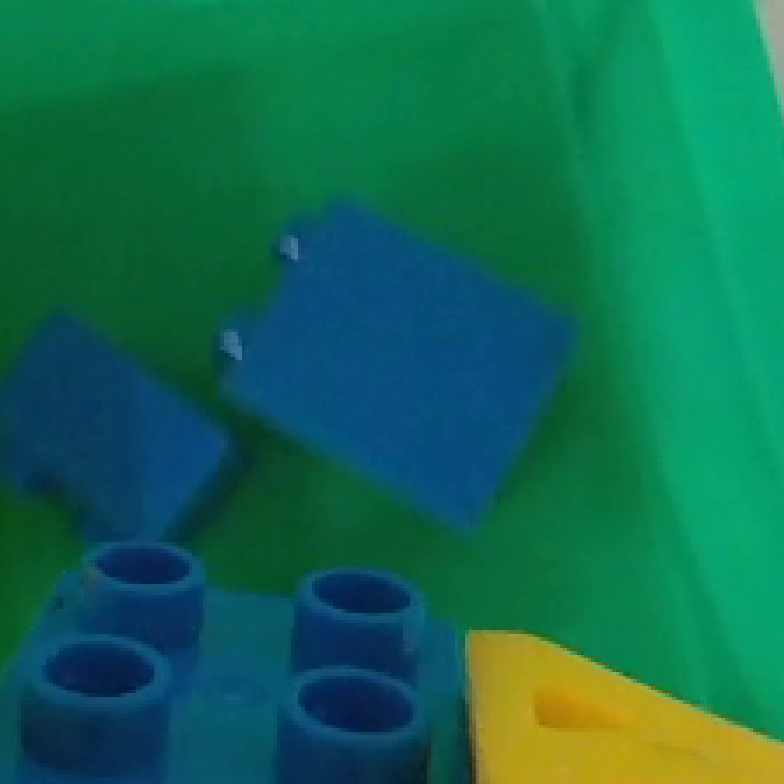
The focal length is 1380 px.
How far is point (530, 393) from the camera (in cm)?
18.1
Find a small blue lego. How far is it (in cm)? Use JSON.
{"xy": [89, 425], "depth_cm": 19.0}
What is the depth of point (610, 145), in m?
0.189
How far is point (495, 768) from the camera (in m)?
0.072
